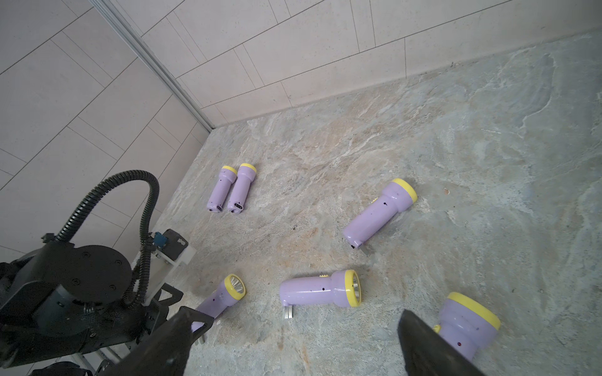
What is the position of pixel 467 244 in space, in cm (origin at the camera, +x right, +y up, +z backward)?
(23.8, -5.7, -28.5)

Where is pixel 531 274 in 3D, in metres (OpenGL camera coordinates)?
(0.277, -0.080, -0.243)

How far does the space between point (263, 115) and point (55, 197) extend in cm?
62.1

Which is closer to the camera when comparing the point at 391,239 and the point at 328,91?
the point at 391,239

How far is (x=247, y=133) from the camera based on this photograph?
716 mm

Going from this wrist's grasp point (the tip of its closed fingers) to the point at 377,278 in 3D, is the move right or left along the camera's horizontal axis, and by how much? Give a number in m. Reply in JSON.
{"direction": "right", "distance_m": 0.127}

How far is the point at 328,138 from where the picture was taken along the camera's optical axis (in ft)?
1.728

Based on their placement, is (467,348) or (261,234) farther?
(261,234)

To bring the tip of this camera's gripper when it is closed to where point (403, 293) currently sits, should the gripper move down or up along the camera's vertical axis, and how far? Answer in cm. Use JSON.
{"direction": "down", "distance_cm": 7.0}

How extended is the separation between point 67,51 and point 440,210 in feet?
3.084

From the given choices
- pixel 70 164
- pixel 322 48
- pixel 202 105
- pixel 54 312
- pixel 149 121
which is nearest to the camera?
pixel 54 312

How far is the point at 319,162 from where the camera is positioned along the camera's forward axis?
0.497m

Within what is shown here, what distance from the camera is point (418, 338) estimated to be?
77 mm

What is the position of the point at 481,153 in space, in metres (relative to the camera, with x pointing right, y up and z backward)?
(0.305, 0.069, -0.338)

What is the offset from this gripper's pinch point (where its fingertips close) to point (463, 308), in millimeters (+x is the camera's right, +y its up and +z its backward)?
(180, -56, -125)

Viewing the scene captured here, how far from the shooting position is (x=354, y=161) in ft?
1.473

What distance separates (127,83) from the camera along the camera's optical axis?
26.36 inches

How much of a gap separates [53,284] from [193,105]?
78.2 cm

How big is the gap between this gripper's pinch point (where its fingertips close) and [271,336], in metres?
0.292

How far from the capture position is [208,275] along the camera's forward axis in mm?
470

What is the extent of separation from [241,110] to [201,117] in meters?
0.203

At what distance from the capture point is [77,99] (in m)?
0.580

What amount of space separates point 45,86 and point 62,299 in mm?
645

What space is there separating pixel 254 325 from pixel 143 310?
17.3 centimetres

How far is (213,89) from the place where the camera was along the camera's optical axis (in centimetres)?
73.7

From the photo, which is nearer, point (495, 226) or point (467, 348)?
point (467, 348)

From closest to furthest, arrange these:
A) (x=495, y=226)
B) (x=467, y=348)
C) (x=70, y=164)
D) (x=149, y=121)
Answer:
(x=467, y=348)
(x=495, y=226)
(x=70, y=164)
(x=149, y=121)
